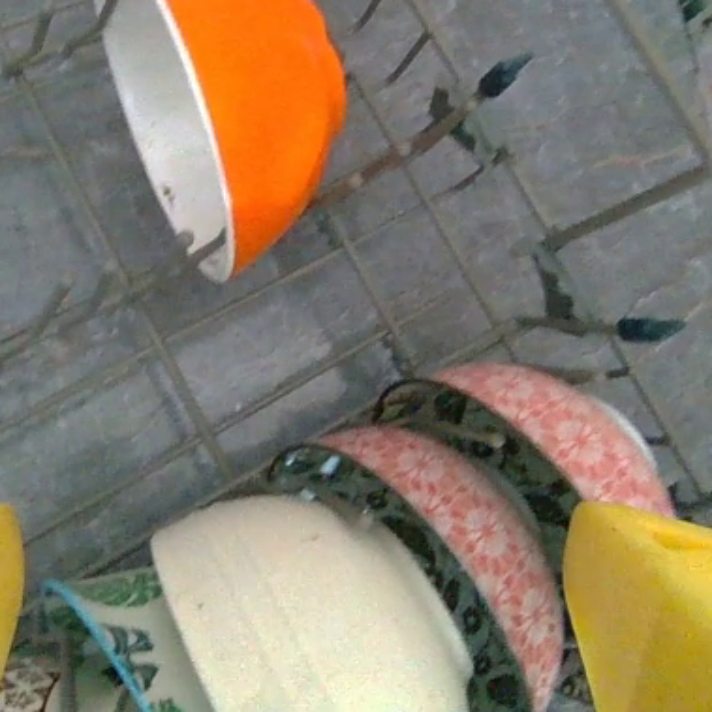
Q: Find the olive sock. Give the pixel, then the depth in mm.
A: Not in the image.
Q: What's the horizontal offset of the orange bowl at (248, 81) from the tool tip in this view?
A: Left 12 millimeters.
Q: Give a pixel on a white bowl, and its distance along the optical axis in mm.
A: (305, 607), 182 millimeters
